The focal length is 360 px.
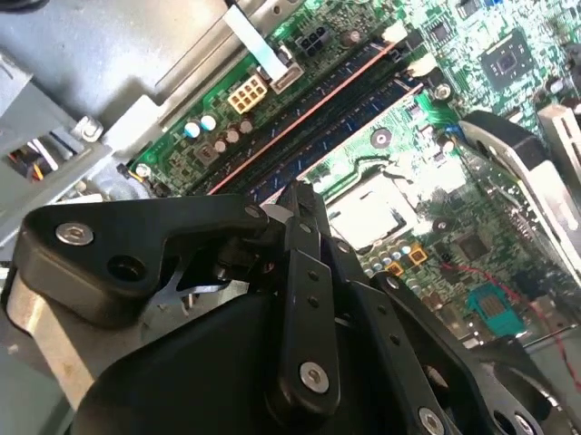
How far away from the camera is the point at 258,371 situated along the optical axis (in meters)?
0.067

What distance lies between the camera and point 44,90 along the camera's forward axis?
0.204 metres

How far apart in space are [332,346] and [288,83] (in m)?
0.143

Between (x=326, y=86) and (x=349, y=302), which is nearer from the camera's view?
(x=349, y=302)

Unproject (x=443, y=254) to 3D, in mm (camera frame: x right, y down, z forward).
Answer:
(106, 26, 246)

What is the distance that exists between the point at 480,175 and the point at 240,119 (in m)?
0.132

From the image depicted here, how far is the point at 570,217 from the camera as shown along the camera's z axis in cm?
15.0

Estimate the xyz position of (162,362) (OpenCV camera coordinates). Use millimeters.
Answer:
(-21, 24, 59)

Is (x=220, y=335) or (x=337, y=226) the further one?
(x=337, y=226)

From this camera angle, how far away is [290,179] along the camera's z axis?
18.2 cm

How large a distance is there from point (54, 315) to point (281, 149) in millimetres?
154

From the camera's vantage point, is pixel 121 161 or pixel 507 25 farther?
pixel 121 161

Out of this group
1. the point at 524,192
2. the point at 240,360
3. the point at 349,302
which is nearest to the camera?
the point at 240,360

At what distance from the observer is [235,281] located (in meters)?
0.111

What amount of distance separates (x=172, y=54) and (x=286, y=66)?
0.072 metres

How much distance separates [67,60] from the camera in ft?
0.645

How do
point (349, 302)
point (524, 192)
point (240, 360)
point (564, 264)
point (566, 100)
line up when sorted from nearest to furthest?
1. point (240, 360)
2. point (349, 302)
3. point (524, 192)
4. point (564, 264)
5. point (566, 100)

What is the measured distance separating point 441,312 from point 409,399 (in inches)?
9.05

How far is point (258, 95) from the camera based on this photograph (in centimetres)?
17.9

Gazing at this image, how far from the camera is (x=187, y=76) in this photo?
7.78 inches

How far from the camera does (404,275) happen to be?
0.256m

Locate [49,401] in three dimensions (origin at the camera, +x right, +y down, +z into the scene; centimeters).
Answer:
(-13.5, 10.4, 20.0)

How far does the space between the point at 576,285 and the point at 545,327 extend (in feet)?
0.253
